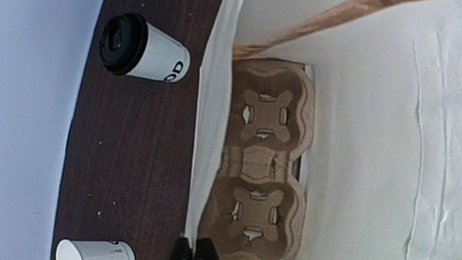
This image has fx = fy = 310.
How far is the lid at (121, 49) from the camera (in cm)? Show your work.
Actual span: about 8.2 cm
Endpoints: (118, 74), (127, 13)
Span in pixels = sqrt((127 - 118)^2 + (74 - 13)^2) = 62 px
Distance from the camera = focal length * actual span / span in pixels = 310 * 8.2 / 62 = 41.0 cm
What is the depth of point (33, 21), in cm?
61.7
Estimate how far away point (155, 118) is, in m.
0.503
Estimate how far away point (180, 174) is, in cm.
44.6
